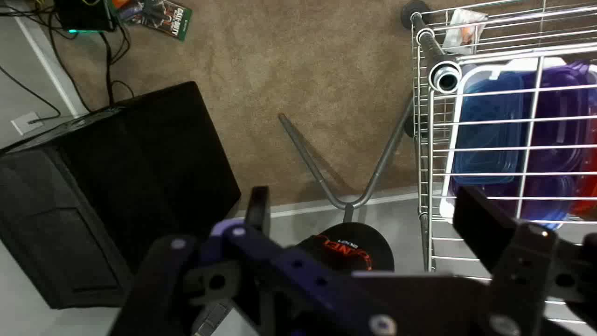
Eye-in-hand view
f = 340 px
the black cap located at (x=373, y=238) distance from lens - 0.56 meters
the point at (x=84, y=172) range from camera - 0.98 meters
how much farther the point at (x=90, y=160) is than the point at (x=176, y=324) - 0.92 meters
deeper object, the point at (x=300, y=126) vs the point at (x=261, y=265) - The point at (x=300, y=126)
the point at (x=124, y=152) depth (from camera) - 1.11 meters
the point at (x=351, y=94) camera depth - 1.37 meters
real distance the point at (x=84, y=172) to the black cap located at (x=373, y=238) - 0.85 meters
